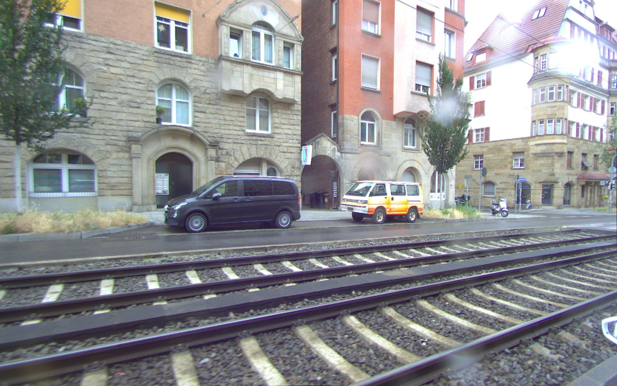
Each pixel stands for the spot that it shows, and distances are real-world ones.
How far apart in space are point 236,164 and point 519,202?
33738 mm

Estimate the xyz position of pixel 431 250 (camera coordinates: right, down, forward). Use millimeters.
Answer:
(3359, 1467, 8789)

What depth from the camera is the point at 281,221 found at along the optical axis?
1202 cm

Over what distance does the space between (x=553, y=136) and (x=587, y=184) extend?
10919mm

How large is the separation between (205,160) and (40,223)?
23.7 ft

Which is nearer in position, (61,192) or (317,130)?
(61,192)

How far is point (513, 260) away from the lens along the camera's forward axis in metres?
7.36

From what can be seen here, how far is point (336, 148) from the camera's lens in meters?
19.1

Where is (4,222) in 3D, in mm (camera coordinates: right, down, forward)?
(-7931, 684, 8193)

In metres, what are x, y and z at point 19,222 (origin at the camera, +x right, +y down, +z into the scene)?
(-7.67, 0.68, 8.33)

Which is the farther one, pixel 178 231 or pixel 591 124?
pixel 591 124

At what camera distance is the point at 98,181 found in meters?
13.0

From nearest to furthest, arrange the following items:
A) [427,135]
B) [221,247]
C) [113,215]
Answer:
[221,247]
[113,215]
[427,135]

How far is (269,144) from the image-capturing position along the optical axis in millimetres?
16731

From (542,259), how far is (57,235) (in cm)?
1256

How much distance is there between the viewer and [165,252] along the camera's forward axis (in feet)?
47.6

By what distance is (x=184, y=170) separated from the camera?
15.2m

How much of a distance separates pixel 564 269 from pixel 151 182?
14660mm

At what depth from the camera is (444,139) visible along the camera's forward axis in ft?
58.7

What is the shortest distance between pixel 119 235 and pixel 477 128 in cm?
4186

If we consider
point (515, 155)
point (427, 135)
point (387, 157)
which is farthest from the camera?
point (515, 155)

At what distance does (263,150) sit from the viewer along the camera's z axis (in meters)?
16.6

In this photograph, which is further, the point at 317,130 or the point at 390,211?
the point at 317,130
